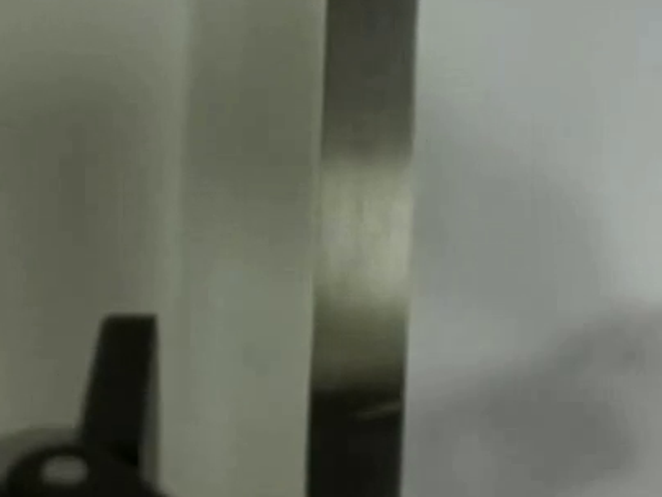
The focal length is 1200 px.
The camera's distance to pixel (164, 300) comes out to 19 centimeters.
Between pixel (389, 18) and the top drawer at (643, 2), the more distant from the lens is the top drawer at (643, 2).
Depth comparison of pixel (49, 407) and pixel (90, 476): the farther is pixel (49, 407).
Comparing pixel (400, 38) with pixel (464, 332), the object at greater depth is pixel (464, 332).
The image puts pixel (7, 378) at a depth of 19 centimeters.
